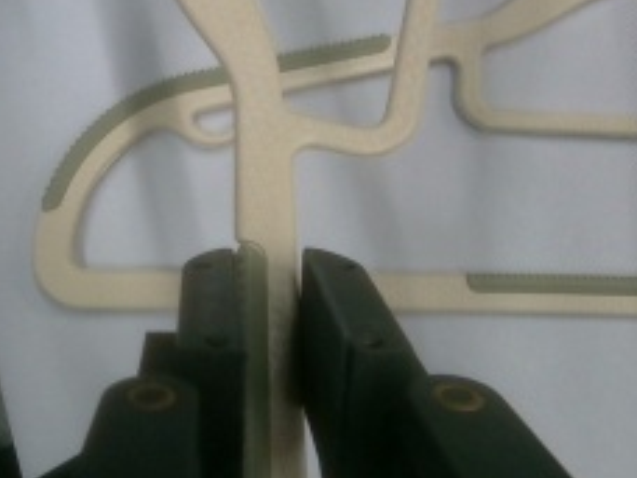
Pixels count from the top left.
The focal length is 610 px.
For this image, determine the depth of the point at <182, 46>. Tell me briefly.
The depth is 191 millimetres.
Taking 400 millimetres as the threshold, is the point at <526, 6> beyond it from the camera?
No.
does the point at <157, 20> exceed 300 millimetres in distance from the camera
No.
how far between the point at <286, 423> and the point at <526, 6>
Tell me briefly.
Around 171 millimetres.
What's the range from the camera to the point at <476, 129>? Tell me briefly.
208 millimetres from the camera.
Can you tell how far the point at <286, 423> is from the camera? Tell me briefly.
Looks like 92 millimetres.
I want to know how far the point at <85, 18> is from the camera. Tell me briefly.
I'd say 186 millimetres.
the depth at the point at <395, 185>? Tell me briefly.
It's 202 millimetres away.
